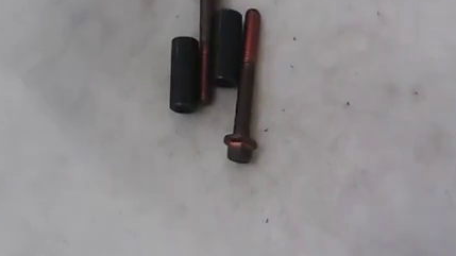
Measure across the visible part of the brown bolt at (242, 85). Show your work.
Actual span ≈ 7.4 cm
Opposite edges: (240, 163), (244, 18)
Span in the image = √((244 - 240)² + (163 - 18)²) = 145 px
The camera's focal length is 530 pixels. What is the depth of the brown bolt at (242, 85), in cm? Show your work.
Distance = focal length × actual span / span in the image = 530 × 7.4 / 145 = 27.0 cm
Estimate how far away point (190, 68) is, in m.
0.269
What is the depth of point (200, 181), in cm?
27.0
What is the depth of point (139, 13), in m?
0.289
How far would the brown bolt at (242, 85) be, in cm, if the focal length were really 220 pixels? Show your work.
Distance = focal length × actual span / span in the image = 220 × 7.4 / 145 = 11.2 cm
